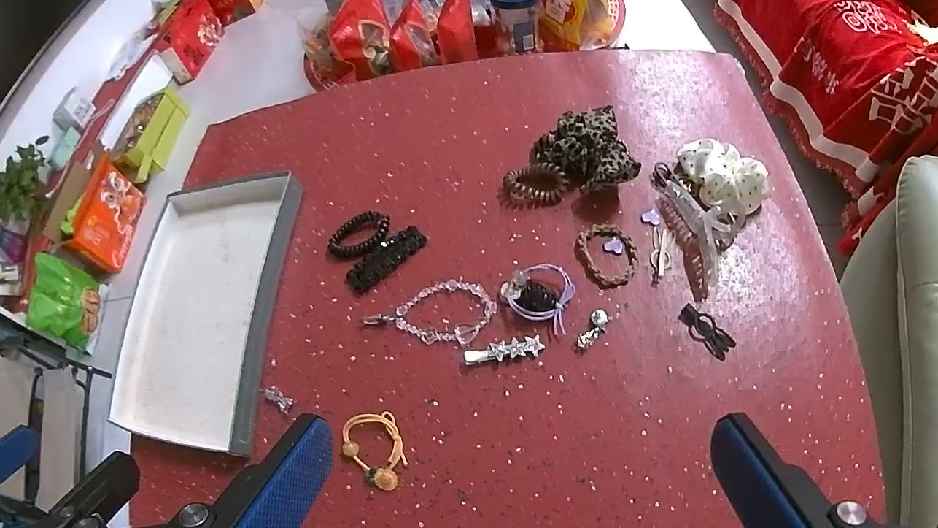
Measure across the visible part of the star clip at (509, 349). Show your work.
Physical size ≈ 6.5 cm
Endpoints: (463, 356), (544, 345)
Size in pixels = √((544 − 463)² + (356 − 345)²) = 82 px
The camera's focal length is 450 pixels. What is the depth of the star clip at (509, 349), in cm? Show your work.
Depth = focal length × physical size / size in pixels = 450 × 6.5 / 82 = 35.7 cm
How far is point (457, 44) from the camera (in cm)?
66.7
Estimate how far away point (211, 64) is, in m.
1.615
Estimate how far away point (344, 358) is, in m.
0.365
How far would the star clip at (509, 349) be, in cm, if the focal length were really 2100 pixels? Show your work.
Depth = focal length × physical size / size in pixels = 2100 × 6.5 / 82 = 166.5 cm
